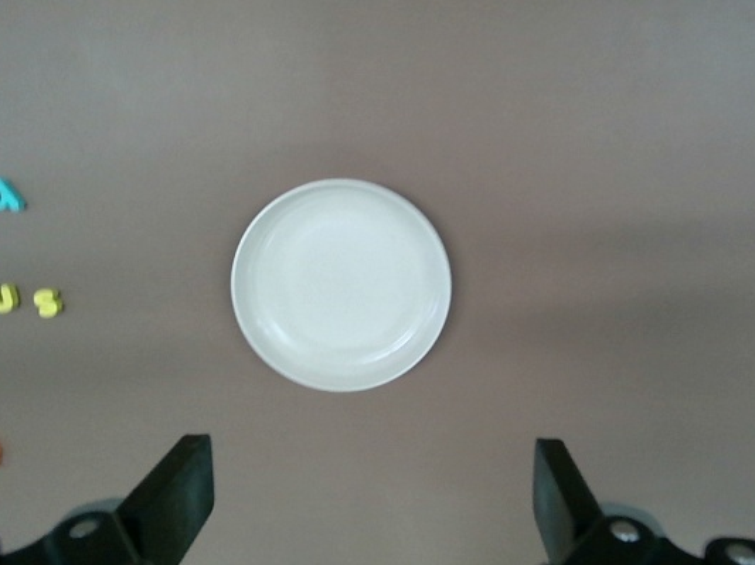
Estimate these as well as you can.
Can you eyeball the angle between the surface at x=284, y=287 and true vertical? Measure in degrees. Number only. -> 83
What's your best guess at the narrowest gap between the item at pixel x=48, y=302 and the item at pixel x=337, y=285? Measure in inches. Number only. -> 6.8
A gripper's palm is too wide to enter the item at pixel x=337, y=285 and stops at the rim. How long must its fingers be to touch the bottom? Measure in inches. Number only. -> 0.7
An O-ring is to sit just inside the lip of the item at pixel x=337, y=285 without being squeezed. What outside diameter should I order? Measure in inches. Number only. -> 7.5
